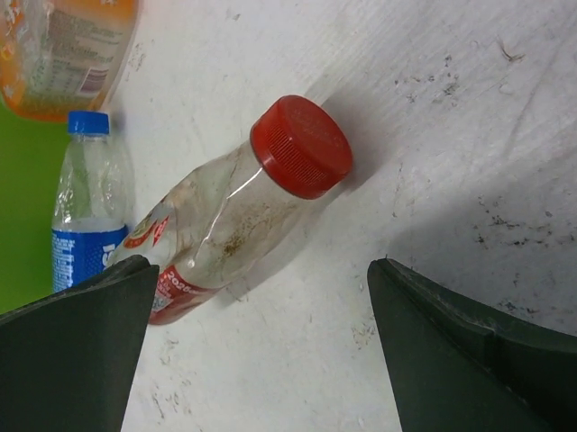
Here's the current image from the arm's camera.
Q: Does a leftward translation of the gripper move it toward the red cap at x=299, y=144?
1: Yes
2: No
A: 2
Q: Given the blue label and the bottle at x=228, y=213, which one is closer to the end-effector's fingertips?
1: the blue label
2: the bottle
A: 2
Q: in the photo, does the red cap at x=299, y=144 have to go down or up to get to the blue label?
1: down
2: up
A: 1
